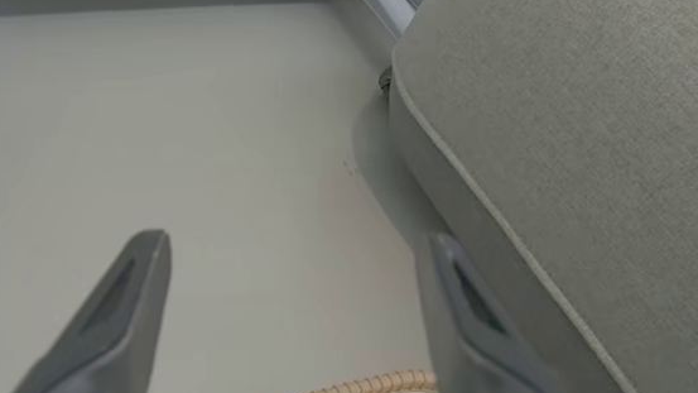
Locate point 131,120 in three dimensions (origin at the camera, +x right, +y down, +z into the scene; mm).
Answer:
(-222, -79, 620)

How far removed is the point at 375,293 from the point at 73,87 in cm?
37.4

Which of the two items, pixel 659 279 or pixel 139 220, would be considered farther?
pixel 139 220

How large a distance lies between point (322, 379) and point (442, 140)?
0.23 metres

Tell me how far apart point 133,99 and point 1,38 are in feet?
0.50

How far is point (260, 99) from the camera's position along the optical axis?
717 millimetres

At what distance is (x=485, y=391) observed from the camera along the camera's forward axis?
8.5 cm

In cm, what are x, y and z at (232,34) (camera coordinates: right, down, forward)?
(-14.5, -20.1, 77.6)

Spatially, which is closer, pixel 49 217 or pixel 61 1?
pixel 49 217

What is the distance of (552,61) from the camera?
1.558ft

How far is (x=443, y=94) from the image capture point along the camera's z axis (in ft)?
1.83

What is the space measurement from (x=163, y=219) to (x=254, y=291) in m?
0.11

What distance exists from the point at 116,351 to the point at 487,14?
48.2cm

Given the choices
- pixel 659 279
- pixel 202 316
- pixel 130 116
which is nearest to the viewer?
pixel 659 279

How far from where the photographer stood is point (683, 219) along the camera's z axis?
16.33 inches

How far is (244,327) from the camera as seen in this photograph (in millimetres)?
517

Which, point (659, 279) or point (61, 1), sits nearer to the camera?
point (659, 279)

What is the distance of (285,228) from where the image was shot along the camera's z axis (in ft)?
1.99

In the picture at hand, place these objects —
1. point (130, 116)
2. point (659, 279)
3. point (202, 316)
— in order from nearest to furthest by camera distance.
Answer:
point (659, 279)
point (202, 316)
point (130, 116)

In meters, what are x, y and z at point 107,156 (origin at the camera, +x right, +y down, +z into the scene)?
(-0.233, -0.041, 0.580)

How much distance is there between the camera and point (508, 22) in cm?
50.1

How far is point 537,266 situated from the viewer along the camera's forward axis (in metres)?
0.51

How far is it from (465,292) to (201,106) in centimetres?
61.1
